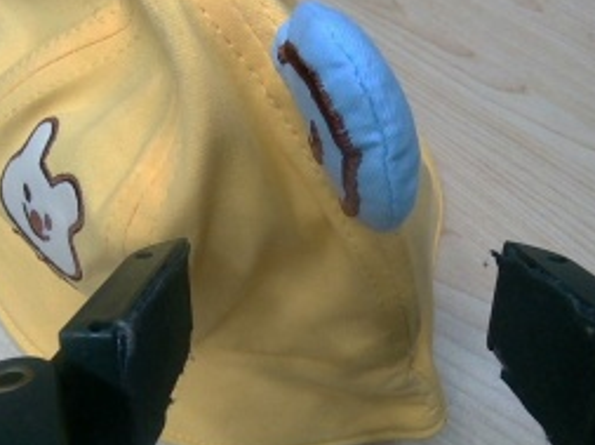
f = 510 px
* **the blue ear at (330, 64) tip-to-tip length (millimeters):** 41
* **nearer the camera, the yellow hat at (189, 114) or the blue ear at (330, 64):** blue ear
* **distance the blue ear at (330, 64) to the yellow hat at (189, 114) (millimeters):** 40
